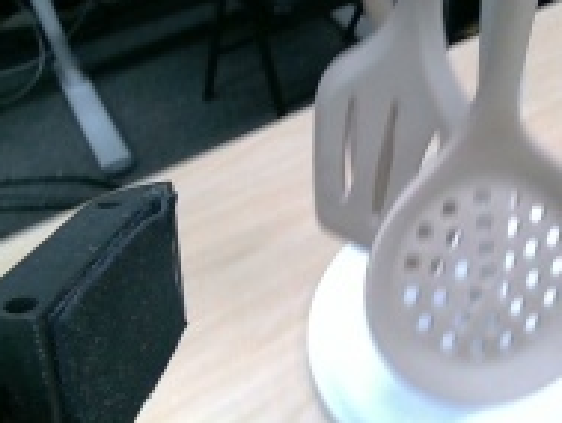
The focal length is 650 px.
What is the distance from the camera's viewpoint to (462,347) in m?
0.262

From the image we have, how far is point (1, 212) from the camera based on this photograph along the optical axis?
150.9 centimetres

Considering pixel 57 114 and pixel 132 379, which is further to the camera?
pixel 57 114

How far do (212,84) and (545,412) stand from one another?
4.599 ft

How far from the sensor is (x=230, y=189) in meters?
0.508

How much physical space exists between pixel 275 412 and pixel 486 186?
0.651ft

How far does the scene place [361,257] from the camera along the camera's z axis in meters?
0.423

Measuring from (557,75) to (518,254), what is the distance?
0.372 m

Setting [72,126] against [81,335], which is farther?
[72,126]

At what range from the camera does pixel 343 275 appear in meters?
0.415

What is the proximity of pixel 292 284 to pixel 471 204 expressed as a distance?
209mm

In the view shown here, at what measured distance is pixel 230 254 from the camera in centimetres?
46.1

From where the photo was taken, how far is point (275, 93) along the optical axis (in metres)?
1.285

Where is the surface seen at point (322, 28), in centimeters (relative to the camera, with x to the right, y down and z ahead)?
(12.6, -53.1, 188.8)

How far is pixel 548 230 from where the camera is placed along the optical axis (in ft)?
0.801

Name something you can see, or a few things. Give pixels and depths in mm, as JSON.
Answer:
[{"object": "spoon", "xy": [492, 272], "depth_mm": 253}]

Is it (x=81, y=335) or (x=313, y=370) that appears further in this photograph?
(x=313, y=370)

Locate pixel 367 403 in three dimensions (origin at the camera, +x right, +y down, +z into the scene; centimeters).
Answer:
(4.8, 10.6, 35.3)
